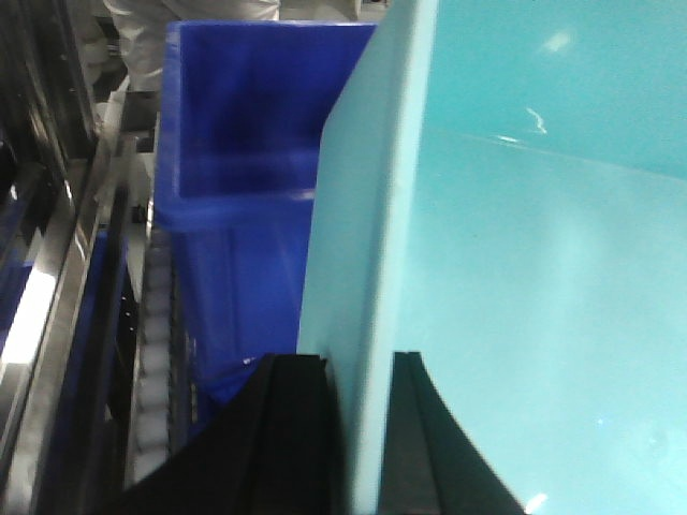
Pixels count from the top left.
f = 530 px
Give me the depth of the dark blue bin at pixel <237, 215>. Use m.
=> That's 0.33 m.
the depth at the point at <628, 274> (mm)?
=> 215 mm from the camera.
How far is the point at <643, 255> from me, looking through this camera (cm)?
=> Estimated at 22 cm.
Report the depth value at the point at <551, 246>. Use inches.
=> I'd estimate 8 in.
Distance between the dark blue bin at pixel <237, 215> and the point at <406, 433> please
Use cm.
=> 27 cm
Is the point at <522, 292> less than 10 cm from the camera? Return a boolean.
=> False
